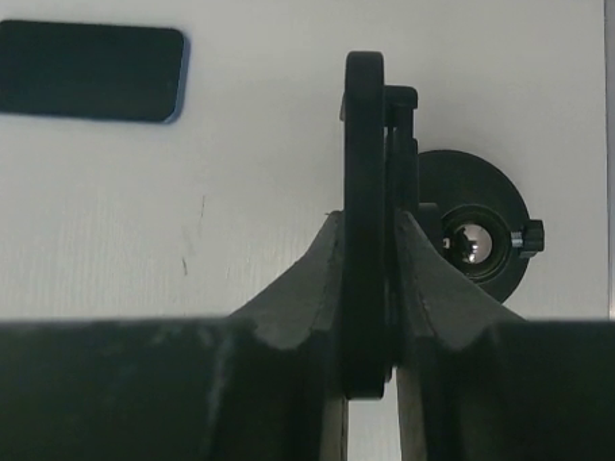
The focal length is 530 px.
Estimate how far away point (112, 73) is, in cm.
38.1
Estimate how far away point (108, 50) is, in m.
0.384
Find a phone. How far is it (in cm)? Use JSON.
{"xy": [95, 72], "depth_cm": 38.2}
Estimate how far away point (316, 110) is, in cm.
38.1
